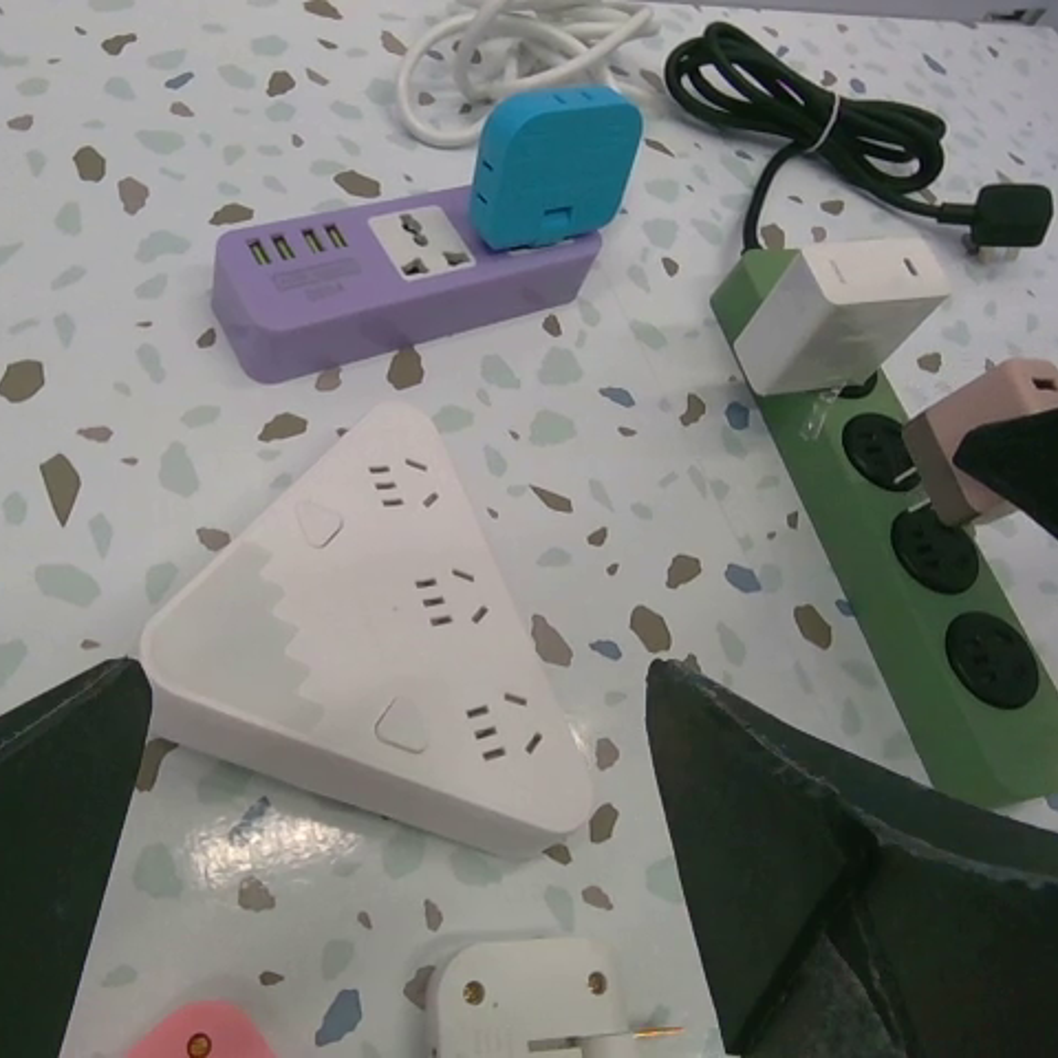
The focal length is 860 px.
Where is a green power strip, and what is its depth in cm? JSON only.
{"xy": [988, 754], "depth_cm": 29.1}
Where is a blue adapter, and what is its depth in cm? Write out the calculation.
Pixel: (556, 148)
Edges: (555, 89), (555, 241)
Size in the image = 241 - 89 = 152 px
True size ≈ 5.7 cm
Distance = focal length * true size / size in the image = 860 * 5.7 / 152 = 32.2 cm
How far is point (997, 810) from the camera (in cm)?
29.8
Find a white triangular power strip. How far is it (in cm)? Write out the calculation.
Pixel: (347, 655)
Edges: (194, 747), (512, 605)
Size in the image = sqrt((512 - 194)^2 + (747 - 605)^2) = 348 px
True size ≈ 10.2 cm
Distance = focal length * true size / size in the image = 860 * 10.2 / 348 = 25.2 cm
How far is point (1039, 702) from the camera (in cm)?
30.5
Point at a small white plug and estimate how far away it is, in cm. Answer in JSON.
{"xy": [847, 303], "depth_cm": 29.7}
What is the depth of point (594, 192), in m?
0.34
